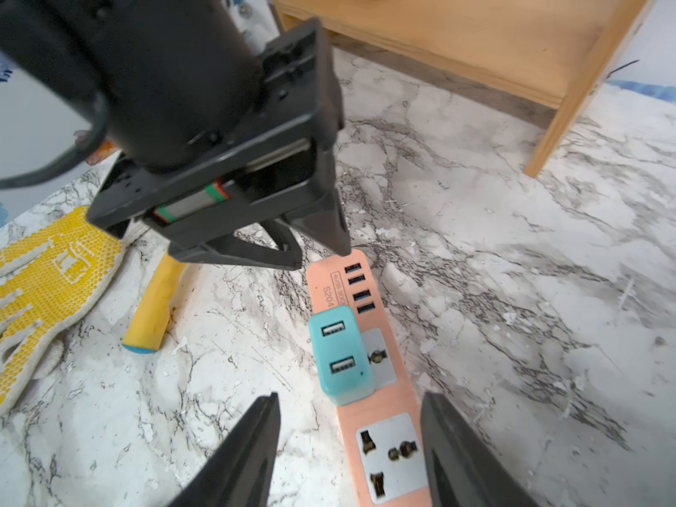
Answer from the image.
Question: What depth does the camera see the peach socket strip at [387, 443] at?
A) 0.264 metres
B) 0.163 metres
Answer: B)

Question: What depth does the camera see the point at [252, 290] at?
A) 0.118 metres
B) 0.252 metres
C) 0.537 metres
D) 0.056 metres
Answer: B)

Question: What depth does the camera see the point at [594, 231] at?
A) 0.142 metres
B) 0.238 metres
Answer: B)

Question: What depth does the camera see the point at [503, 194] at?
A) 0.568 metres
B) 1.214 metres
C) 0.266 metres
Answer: C)

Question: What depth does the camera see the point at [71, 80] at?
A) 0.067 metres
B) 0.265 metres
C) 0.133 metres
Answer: A)

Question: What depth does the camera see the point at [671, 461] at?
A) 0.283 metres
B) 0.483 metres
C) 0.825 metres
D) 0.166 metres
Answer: D)

